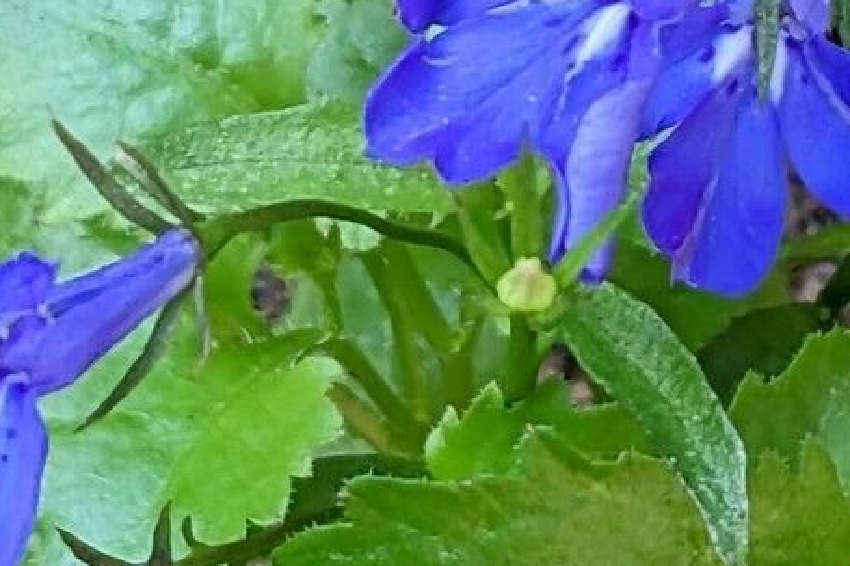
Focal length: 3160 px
Q1. Need depth of the green stem at pixel (x=333, y=213) from the camera. Round it.
A1. 6 in

